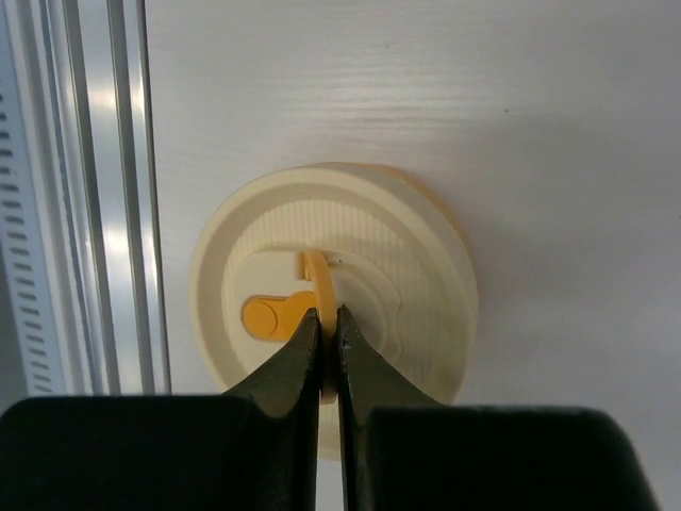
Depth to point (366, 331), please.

Estimated at 15.3 cm.

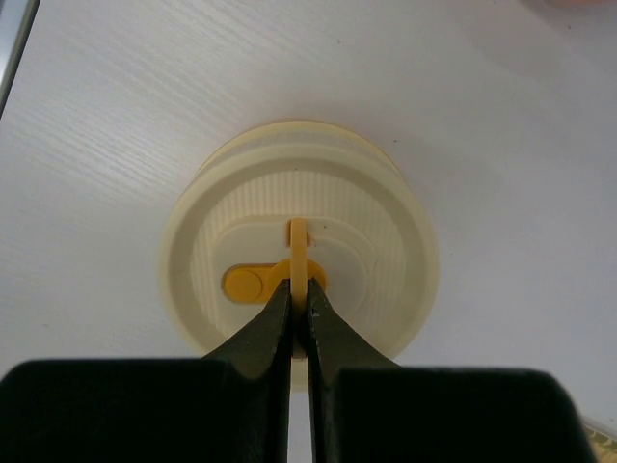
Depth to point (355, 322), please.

Estimated at 16.5 cm.

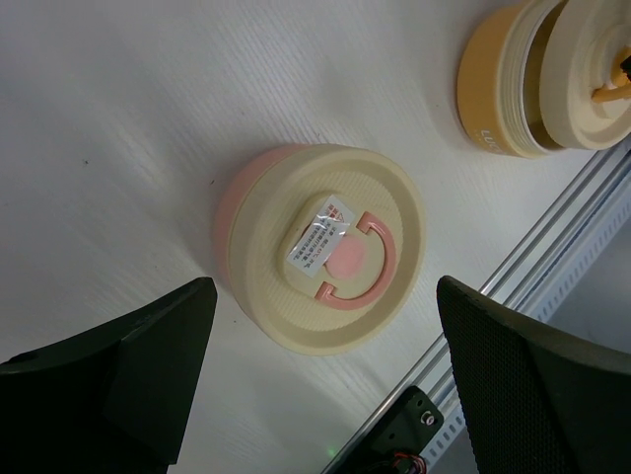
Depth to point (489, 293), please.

Estimated at 39.3 cm.

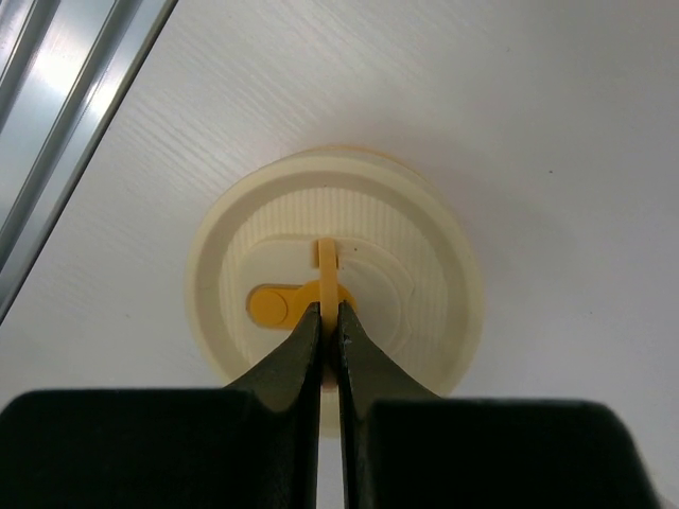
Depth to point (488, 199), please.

Estimated at 20.6 cm.

